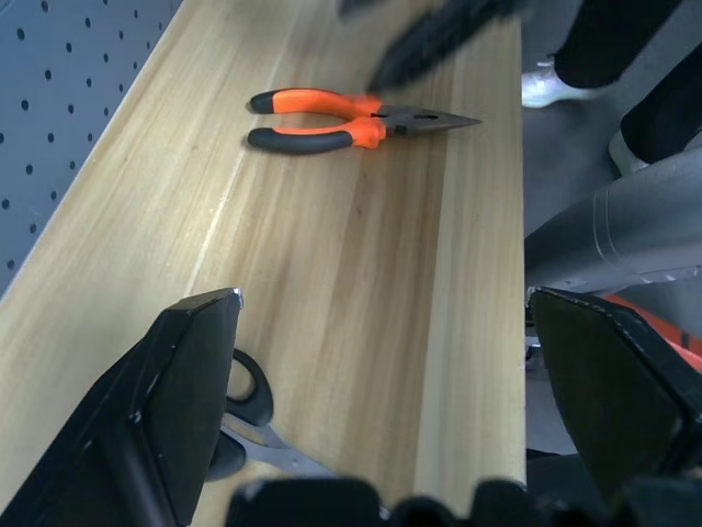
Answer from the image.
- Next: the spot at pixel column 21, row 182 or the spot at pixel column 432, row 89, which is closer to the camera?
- The spot at pixel column 21, row 182
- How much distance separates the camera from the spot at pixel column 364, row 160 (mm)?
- 288 mm
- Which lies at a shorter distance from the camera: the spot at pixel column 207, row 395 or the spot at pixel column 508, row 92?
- The spot at pixel column 207, row 395
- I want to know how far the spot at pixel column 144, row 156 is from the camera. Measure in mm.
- 279 mm
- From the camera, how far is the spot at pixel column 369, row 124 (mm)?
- 285 mm
